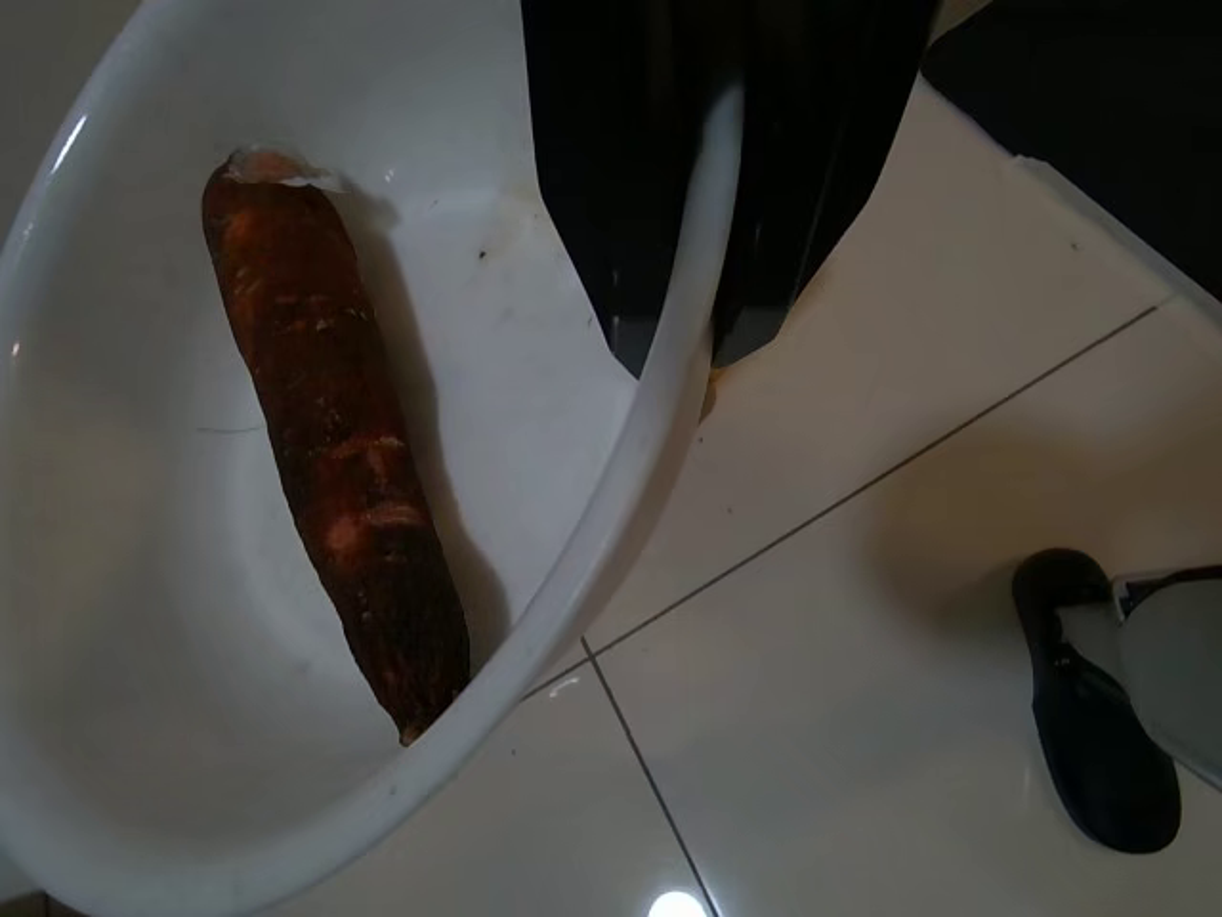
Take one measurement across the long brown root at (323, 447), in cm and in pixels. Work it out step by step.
Real size ≈ 2.2 cm
Opposite edges: (277, 462), (405, 422)
Size in pixels = sqrt((405 - 277)^2 + (462 - 422)^2) = 134 px
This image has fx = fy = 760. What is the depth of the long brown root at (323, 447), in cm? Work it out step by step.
Distance = focal length * real size / size in pixels = 760 * 2.2 / 134 = 12.5 cm
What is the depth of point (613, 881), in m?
0.60
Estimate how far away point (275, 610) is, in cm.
15.1
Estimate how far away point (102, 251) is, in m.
0.16
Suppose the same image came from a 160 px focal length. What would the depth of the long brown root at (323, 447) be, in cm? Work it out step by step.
Distance = focal length * real size / size in pixels = 160 * 2.2 / 134 = 2.6 cm
